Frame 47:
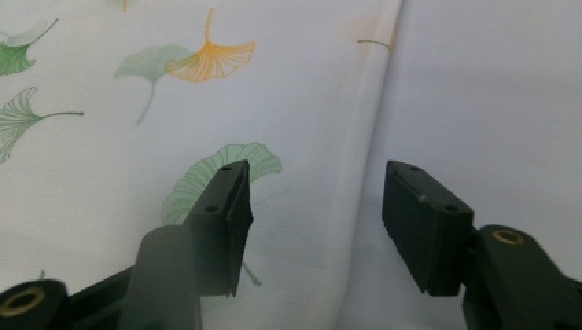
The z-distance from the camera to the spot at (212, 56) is 177 mm.
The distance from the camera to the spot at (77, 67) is 192 mm.
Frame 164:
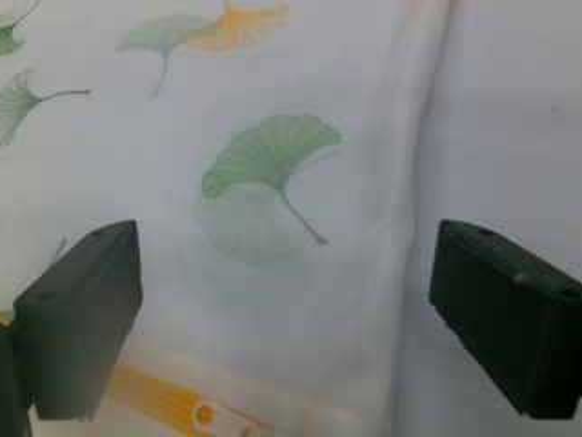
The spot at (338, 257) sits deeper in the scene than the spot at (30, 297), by 70 mm.
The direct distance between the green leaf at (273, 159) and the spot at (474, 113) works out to 75 mm.
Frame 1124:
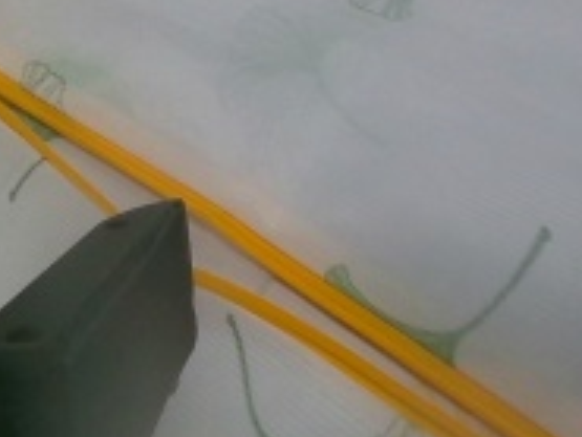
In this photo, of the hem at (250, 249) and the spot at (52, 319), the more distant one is the hem at (250, 249).
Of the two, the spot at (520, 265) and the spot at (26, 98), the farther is the spot at (26, 98).
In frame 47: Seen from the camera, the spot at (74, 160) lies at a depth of 156 mm.
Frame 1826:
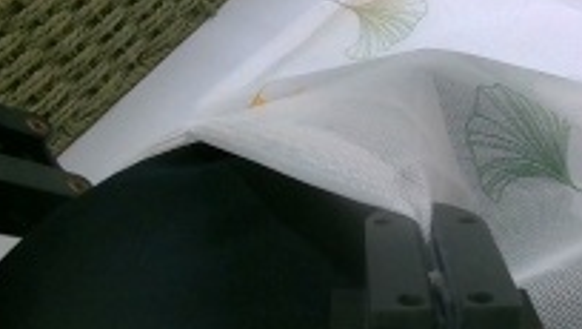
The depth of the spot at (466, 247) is 94 mm.
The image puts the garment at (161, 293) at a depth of 141 mm.
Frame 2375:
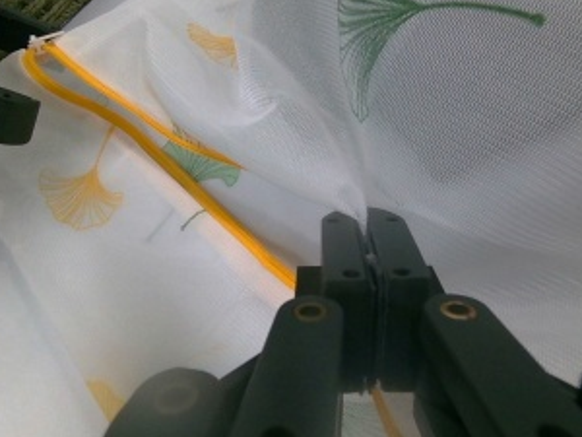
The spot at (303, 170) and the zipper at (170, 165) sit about 82 mm from each other.
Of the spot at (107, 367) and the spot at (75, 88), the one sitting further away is the spot at (75, 88).
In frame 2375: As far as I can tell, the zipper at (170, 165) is 210 mm from the camera.
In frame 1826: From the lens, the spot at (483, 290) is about 82 mm away.
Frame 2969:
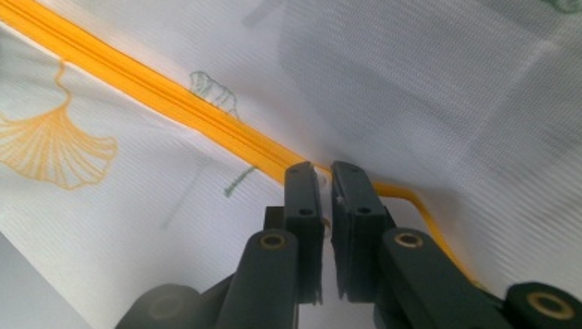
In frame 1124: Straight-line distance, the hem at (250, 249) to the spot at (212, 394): 35 mm.
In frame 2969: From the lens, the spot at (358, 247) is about 78 mm away.
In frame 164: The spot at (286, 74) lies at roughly 176 mm from the camera.
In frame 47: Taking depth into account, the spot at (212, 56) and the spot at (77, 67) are 93 mm apart.
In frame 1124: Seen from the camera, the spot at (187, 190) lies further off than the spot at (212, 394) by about 26 mm.
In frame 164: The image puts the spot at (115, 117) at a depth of 181 mm.
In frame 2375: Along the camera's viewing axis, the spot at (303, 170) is 160 mm out.
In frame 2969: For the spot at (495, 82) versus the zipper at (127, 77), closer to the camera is the spot at (495, 82).
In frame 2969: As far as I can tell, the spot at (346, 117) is 105 mm from the camera.
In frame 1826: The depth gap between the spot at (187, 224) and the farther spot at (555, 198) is 57 mm.
